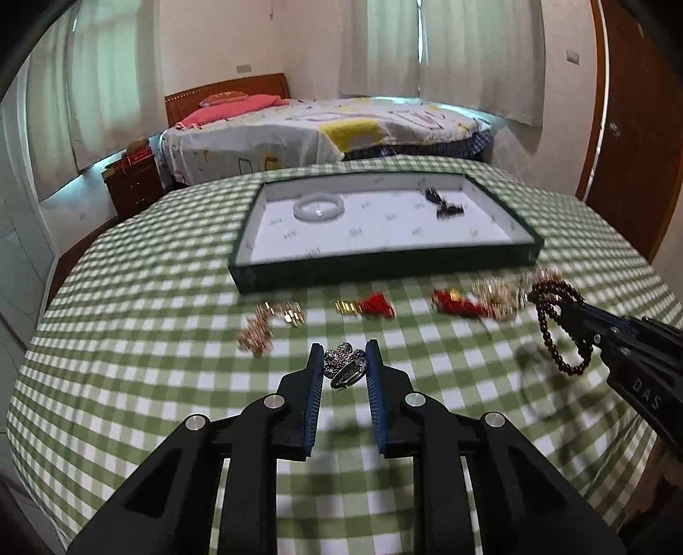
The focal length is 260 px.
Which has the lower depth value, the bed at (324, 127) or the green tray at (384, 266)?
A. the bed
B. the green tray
B.
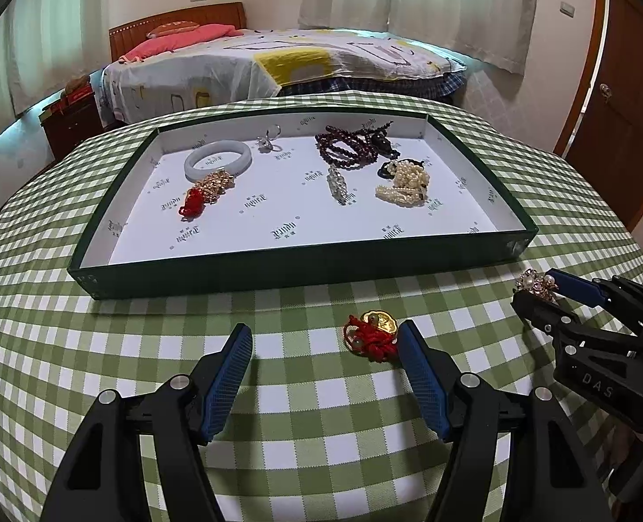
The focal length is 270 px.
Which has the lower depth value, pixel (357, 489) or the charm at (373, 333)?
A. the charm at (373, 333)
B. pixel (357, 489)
B.
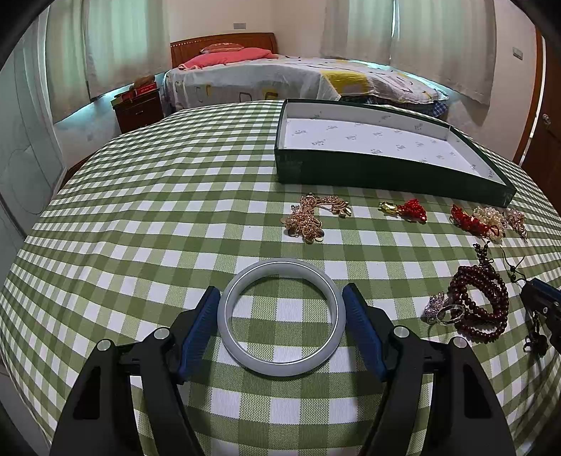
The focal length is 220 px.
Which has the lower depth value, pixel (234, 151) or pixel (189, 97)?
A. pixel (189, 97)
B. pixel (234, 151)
B.
